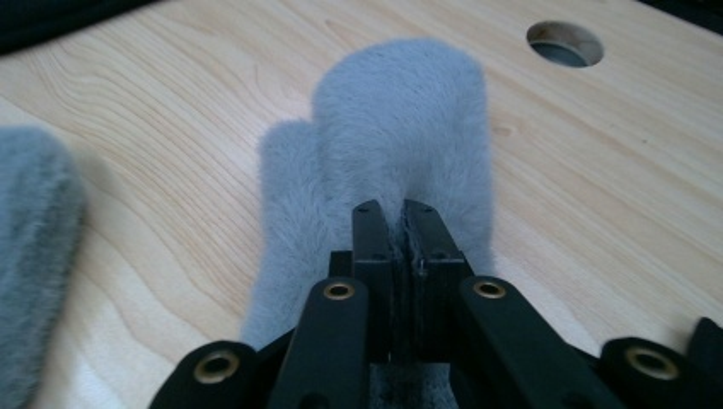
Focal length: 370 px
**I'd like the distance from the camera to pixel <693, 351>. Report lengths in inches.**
5.1 inches

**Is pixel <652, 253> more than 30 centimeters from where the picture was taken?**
No

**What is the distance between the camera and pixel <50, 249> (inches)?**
5.4 inches

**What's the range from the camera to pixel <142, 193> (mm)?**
172 millimeters

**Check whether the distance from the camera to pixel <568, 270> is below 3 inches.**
No

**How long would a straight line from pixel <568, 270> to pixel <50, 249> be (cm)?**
20.7 centimeters

